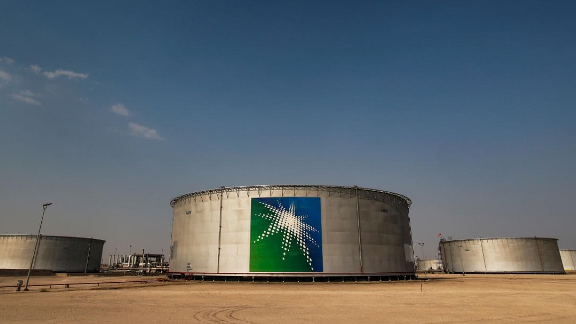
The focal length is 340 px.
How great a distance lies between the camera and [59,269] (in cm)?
7990

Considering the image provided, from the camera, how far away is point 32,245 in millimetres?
79339

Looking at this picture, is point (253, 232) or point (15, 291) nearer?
point (15, 291)

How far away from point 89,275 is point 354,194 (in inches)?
2303

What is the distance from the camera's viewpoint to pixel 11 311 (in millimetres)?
18768

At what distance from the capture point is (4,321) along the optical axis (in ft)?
51.0

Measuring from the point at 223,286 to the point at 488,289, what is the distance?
27.7 metres

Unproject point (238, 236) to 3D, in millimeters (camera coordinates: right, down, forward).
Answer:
(-6842, 10465, 46838)

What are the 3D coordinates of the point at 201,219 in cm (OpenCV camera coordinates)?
(-1304, 891, 5102)

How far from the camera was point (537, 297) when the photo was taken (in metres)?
25.7

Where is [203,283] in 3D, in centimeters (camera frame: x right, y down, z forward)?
(-1085, 1589, 4357)

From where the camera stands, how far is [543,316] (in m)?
16.9

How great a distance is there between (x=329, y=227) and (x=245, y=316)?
3033 cm

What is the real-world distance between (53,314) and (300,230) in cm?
3152

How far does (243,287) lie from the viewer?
36655mm

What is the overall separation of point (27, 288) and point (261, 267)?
82.1 ft

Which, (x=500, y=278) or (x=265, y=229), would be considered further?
(x=500, y=278)

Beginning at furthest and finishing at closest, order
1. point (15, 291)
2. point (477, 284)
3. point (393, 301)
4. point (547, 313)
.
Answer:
point (477, 284) → point (15, 291) → point (393, 301) → point (547, 313)

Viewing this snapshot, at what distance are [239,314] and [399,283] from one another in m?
30.9

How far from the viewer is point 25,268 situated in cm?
7853

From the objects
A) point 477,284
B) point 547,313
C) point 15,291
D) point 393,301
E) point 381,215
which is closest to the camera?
point 547,313

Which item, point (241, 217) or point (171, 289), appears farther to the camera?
point (241, 217)

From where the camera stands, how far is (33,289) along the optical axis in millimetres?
35172
